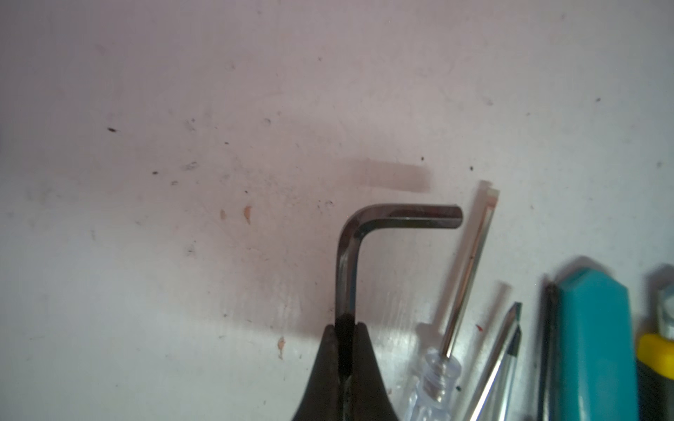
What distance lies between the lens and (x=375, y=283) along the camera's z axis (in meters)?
0.110

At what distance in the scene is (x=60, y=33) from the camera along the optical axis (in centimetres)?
11.5

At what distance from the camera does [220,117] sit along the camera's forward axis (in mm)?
111

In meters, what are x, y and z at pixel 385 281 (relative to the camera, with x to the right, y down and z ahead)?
(0.022, 0.032, 0.109)

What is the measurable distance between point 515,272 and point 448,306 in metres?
0.032

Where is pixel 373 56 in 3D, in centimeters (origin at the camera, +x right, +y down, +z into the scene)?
(1.5, -6.1, 10.2)

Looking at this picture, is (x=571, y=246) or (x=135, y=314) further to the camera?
(x=135, y=314)

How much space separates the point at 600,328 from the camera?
94 mm

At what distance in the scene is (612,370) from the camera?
0.094 meters

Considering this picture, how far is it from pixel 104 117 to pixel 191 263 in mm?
80

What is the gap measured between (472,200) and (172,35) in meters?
0.154

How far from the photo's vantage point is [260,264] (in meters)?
0.114

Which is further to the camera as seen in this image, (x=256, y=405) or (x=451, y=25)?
(x=256, y=405)

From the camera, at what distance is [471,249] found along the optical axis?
0.104m

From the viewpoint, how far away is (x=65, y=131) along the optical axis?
0.390 feet

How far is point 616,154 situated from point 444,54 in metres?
0.080

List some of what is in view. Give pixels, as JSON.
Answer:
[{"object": "black hex key", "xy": [401, 216]}]
